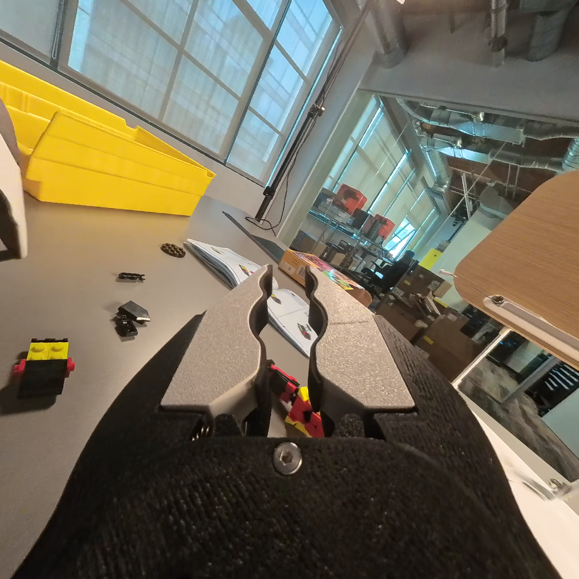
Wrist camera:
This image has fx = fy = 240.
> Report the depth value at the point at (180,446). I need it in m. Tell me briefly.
The z-distance from the camera to the point at (180,446) is 0.05 m.
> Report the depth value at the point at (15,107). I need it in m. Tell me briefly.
The z-distance from the camera to the point at (15,107) is 0.35 m.
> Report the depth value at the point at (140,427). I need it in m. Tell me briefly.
The z-distance from the camera to the point at (140,427) is 0.06 m.
